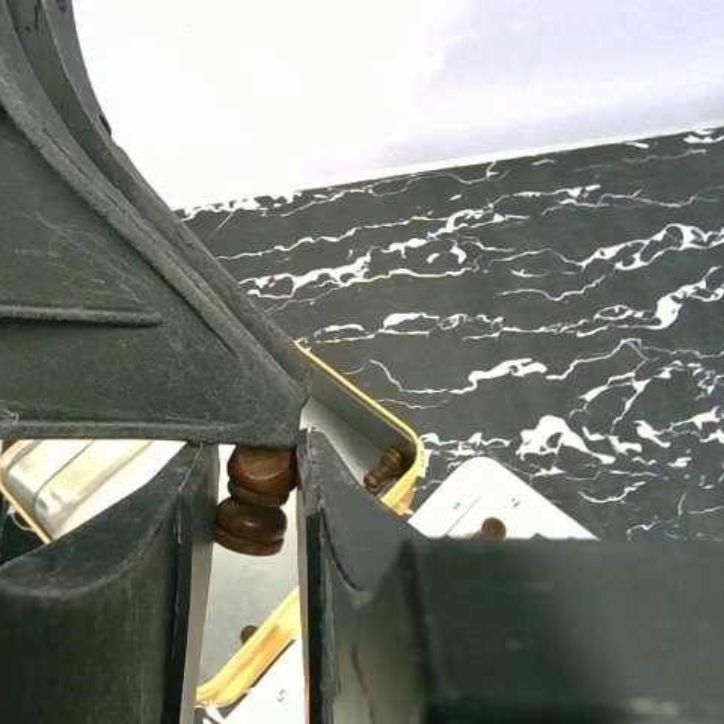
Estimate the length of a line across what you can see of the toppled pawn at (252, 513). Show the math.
Physical size ≈ 2.2 cm
Edge pixels: (245, 554), (264, 449)
Apparent size = √((264 - 245)² + (554 - 449)²) = 107 px
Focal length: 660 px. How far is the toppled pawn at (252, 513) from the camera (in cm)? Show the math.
Distance from the camera = focal length · physical size / apparent size = 660 · 2.2 / 107 = 13.6 cm
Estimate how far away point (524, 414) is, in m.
0.426
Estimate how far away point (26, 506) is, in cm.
38.0
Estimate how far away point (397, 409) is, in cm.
43.6
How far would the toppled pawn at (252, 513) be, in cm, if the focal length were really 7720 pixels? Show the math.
Distance from the camera = focal length · physical size / apparent size = 7720 · 2.2 / 107 = 158.7 cm
